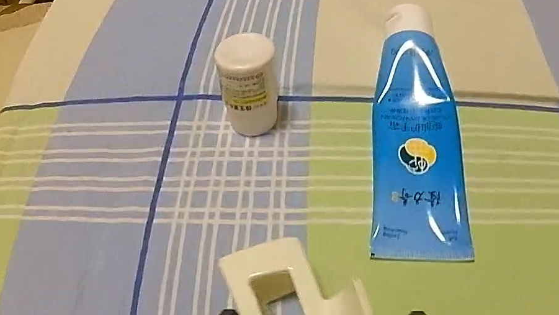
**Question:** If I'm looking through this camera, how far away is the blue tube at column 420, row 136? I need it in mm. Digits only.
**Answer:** 215

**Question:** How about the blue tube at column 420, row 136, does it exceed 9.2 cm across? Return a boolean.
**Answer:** False

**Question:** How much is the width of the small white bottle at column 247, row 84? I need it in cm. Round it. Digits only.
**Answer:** 3

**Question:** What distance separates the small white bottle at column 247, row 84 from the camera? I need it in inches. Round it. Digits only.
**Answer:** 8

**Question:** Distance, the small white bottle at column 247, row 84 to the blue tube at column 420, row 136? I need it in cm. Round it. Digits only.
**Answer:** 8

